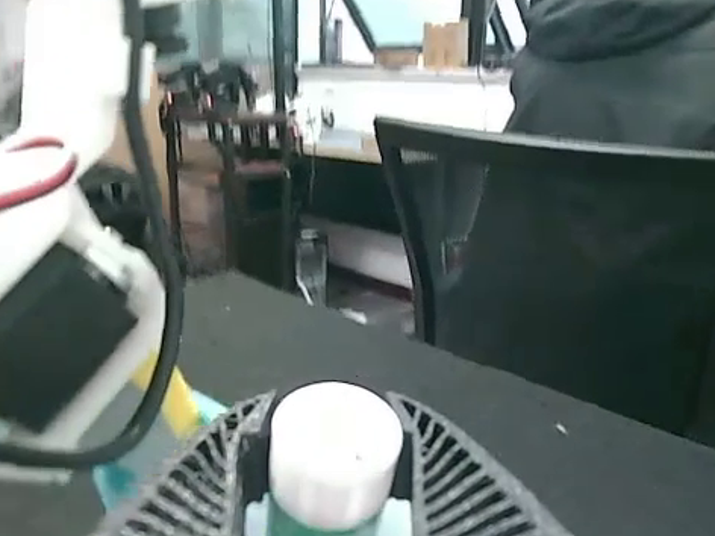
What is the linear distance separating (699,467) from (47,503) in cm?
34.5

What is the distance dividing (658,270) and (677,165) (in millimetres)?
98

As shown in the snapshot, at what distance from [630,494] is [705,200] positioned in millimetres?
343

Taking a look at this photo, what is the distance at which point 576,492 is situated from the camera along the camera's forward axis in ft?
1.151

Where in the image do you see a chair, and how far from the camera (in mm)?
(576, 289), 673 mm

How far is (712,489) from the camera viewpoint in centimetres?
35.3

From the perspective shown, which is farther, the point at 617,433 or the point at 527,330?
the point at 527,330

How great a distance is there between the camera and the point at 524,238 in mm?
697

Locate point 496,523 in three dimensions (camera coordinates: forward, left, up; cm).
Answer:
(9.2, -1.9, -3.5)

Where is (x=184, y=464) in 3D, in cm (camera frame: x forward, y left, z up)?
(10.5, 2.7, -3.0)

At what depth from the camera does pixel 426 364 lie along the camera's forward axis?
1.609 feet

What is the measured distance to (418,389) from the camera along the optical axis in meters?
0.458

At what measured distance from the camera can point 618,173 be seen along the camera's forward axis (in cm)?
61.5

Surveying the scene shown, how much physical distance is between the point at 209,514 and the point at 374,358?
0.411 meters

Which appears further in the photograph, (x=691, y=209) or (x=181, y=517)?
(x=691, y=209)

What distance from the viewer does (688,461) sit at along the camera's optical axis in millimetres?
378

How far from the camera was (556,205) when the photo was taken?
0.667 metres

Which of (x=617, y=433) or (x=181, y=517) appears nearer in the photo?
(x=181, y=517)
